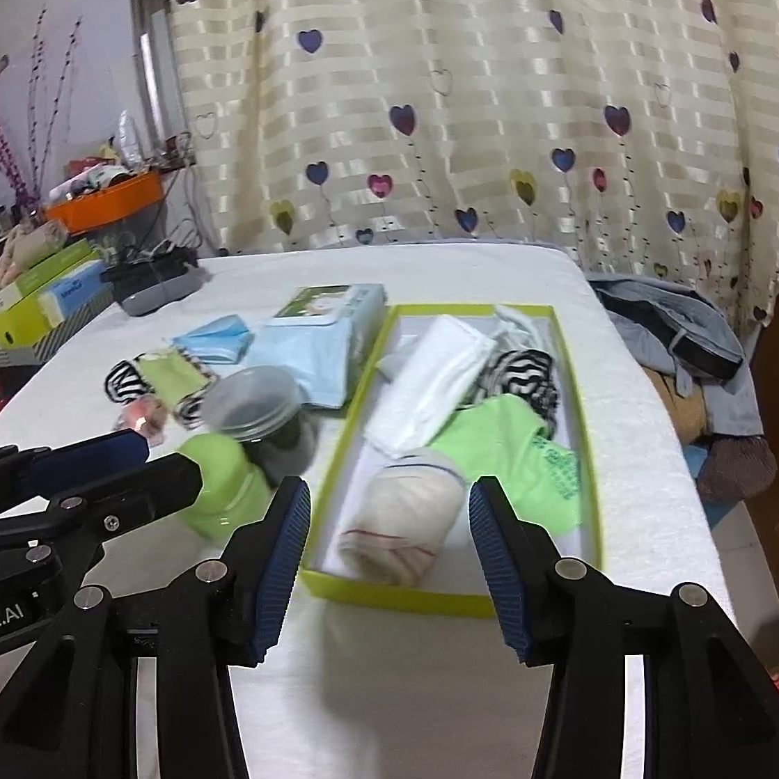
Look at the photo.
Query: Hey, quick question: would the folded white cloth @ (429, 373) be too wide for the gripper if the fingers open to 3 cm?
Result: Yes.
Query: From the folded white cloth @ (429, 373), in which camera directions and by how much does the green sock @ (500, 441) lie? Left/right, up/down, forward/back please.
Result: Right by 4.2 cm; down by 4.2 cm; back by 2.5 cm.
